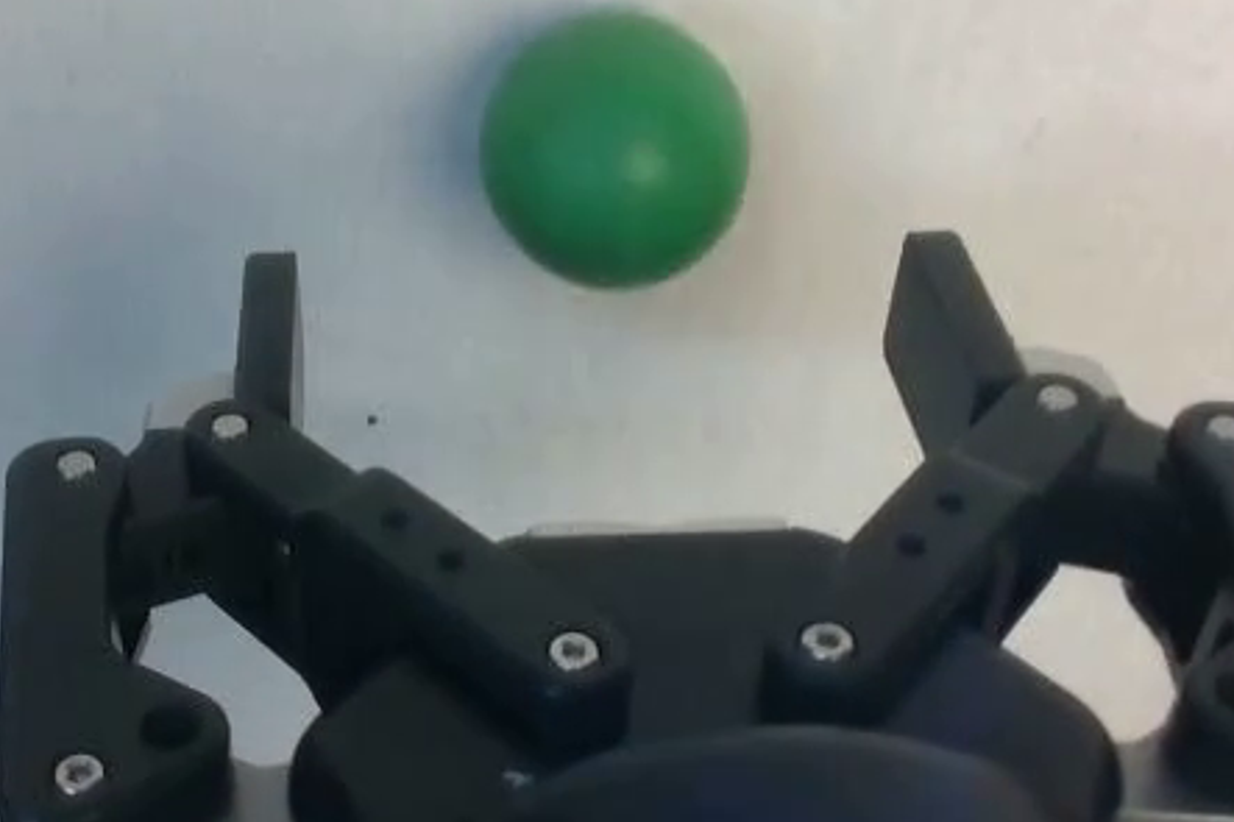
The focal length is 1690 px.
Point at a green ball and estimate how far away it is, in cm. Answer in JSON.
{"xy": [617, 132], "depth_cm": 25.7}
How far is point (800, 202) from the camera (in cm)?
30.6
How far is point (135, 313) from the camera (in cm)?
32.8
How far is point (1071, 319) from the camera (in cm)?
32.0
